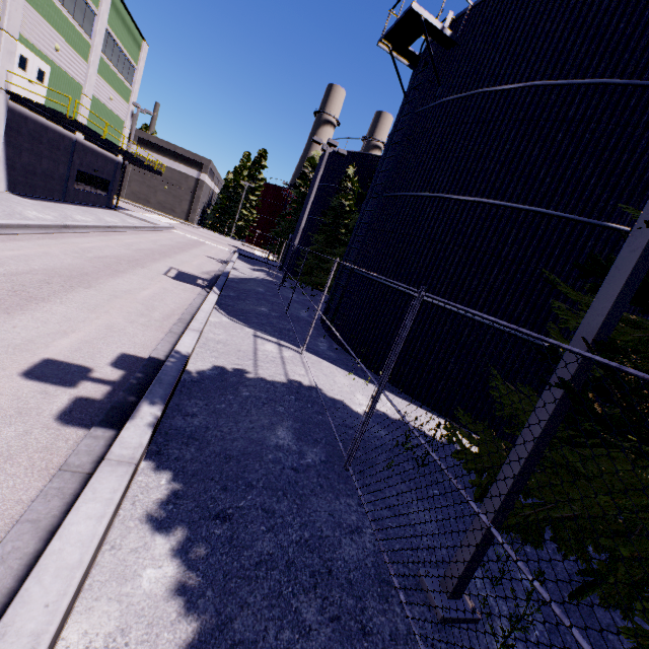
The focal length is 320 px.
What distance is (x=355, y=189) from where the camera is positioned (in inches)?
1022

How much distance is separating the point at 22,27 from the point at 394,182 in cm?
2107

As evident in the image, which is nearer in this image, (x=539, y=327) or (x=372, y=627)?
(x=372, y=627)

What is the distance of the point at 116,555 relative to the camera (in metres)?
3.17

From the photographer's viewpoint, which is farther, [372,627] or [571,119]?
[571,119]

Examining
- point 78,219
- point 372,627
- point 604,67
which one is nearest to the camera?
point 372,627

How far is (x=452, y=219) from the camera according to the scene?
9.71 m

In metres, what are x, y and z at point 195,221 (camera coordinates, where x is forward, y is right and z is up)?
(57.91, -23.07, 18.37)

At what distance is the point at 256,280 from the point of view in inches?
875

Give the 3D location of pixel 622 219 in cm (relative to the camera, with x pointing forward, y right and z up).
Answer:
(753, 690, 243)

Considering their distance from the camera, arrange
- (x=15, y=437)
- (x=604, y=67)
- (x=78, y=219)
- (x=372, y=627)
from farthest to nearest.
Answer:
(x=78, y=219) → (x=604, y=67) → (x=15, y=437) → (x=372, y=627)

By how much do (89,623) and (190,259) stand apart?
20.5 m

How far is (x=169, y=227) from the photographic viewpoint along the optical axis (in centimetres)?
3534

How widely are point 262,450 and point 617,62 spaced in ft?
37.7

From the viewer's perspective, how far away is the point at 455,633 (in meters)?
3.32

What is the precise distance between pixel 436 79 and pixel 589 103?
5.42 meters

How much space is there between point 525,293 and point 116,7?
33.9 metres

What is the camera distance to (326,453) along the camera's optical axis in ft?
18.1

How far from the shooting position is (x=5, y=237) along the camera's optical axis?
10.9 meters

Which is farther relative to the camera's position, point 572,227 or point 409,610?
point 572,227

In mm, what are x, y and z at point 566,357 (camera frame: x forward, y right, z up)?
(3131, 2333, -318)

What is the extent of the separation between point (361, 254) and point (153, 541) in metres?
11.4

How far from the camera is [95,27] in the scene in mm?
22078
